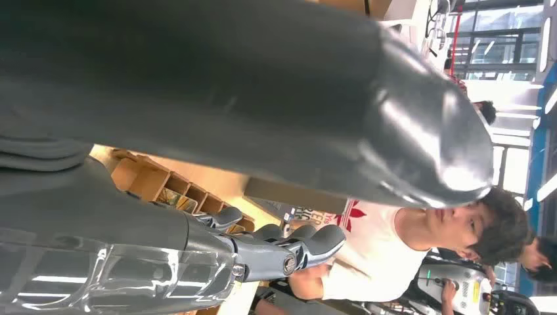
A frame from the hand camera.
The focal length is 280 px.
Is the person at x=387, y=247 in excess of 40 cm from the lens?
yes

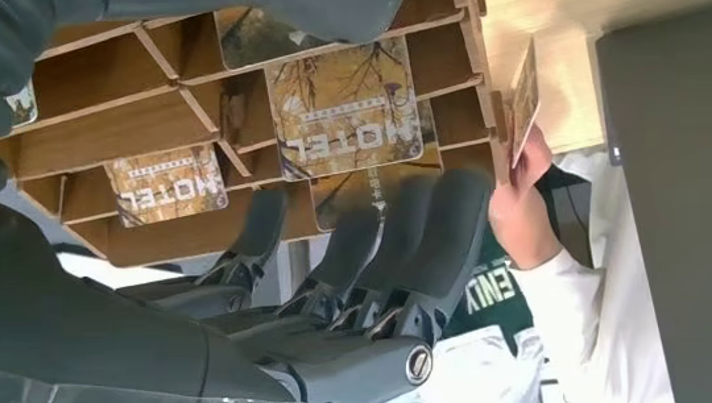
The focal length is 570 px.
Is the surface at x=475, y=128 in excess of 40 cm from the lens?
no

